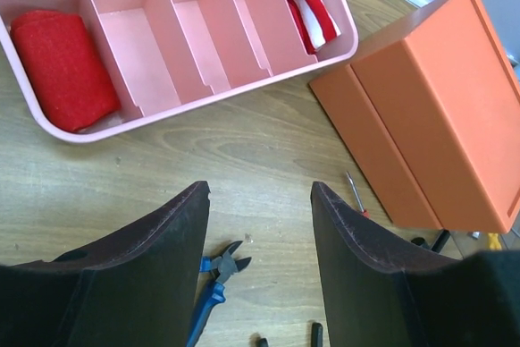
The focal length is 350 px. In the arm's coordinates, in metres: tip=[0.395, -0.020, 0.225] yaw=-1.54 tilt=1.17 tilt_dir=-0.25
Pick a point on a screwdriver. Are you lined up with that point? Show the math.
Screwdriver: at (356, 195)
Where the gripper would land if lowered straight down: (147, 206)
Gap right in the image ≈ 0.259 m
Gap up in the image ≈ 0.018 m
Image right, in the arm's axes = (cos(yaw), sin(yaw)) = (cos(-1.54), sin(-1.54)) = (0.031, -1.000)
Image up, in the arm's axes = (-sin(yaw), cos(yaw)) = (1.000, 0.031)
Move = gap right × image right + gap up × image up = 0.259 × (0.031, -1.000) + 0.018 × (1.000, 0.031) = (0.026, -0.258) m
Target = tip + move = (0.395, -0.020) + (0.026, -0.258) = (0.421, -0.278) m
Length of the move = √(0.026² + (-0.258)²) = 0.259 m
Lined up (within 0.02 m)? 0.259 ≥ 0.02, so no
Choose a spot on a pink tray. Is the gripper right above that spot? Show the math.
Pink tray: at (218, 34)
Where the gripper would land if lowered straight down: (147, 206)
Gap right in the image ≈ 0.053 m
Gap up in the image ≈ 0.175 m
Image right, in the arm's axes = (cos(yaw), sin(yaw)) = (cos(-1.54), sin(-1.54)) = (0.031, -1.000)
Image up, in the arm's axes = (-sin(yaw), cos(yaw)) = (1.000, 0.031)
Move = gap right × image right + gap up × image up = 0.053 × (0.031, -1.000) + 0.175 × (1.000, 0.031) = (0.177, -0.048) m
Target = tip + move = (0.395, -0.020) + (0.177, -0.048) = (0.572, -0.068) m
Length of the move = √(0.177² + (-0.048)²) = 0.183 m
Lined up (within 0.02 m)? 0.183 ≥ 0.02, so no
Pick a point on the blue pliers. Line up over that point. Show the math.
Blue pliers: at (222, 266)
Where the gripper would land if lowered straight down: (147, 206)
Gap right in the image ≈ 0.068 m
Gap up in the image ≈ -0.055 m
Image right, in the arm's axes = (cos(yaw), sin(yaw)) = (cos(-1.54), sin(-1.54)) = (0.031, -1.000)
Image up, in the arm's axes = (-sin(yaw), cos(yaw)) = (1.000, 0.031)
Move = gap right × image right + gap up × image up = 0.068 × (0.031, -1.000) + (-0.055) × (1.000, 0.031) = (-0.053, -0.070) m
Target = tip + move = (0.395, -0.020) + (-0.053, -0.070) = (0.342, -0.090) m
Length of the move = √((-0.053)² + (-0.070)²) = 0.088 m
Lined up before moving (within 0.02 m)? 0.088 ≥ 0.02, so no
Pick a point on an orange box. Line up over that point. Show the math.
Orange box: at (428, 109)
Where the gripper would land if lowered straight down: (147, 206)
Gap right in the image ≈ 0.224 m
Gap up in the image ≈ 0.091 m
Image right, in the arm's axes = (cos(yaw), sin(yaw)) = (cos(-1.54), sin(-1.54)) = (0.031, -1.000)
Image up, in the arm's axes = (-sin(yaw), cos(yaw)) = (1.000, 0.031)
Move = gap right × image right + gap up × image up = 0.224 × (0.031, -1.000) + 0.091 × (1.000, 0.031) = (0.098, -0.221) m
Target = tip + move = (0.395, -0.020) + (0.098, -0.221) = (0.493, -0.241) m
Length of the move = √(0.098² + (-0.221)²) = 0.242 m
Lined up before moving (within 0.02 m)? 0.242 ≥ 0.02, so no
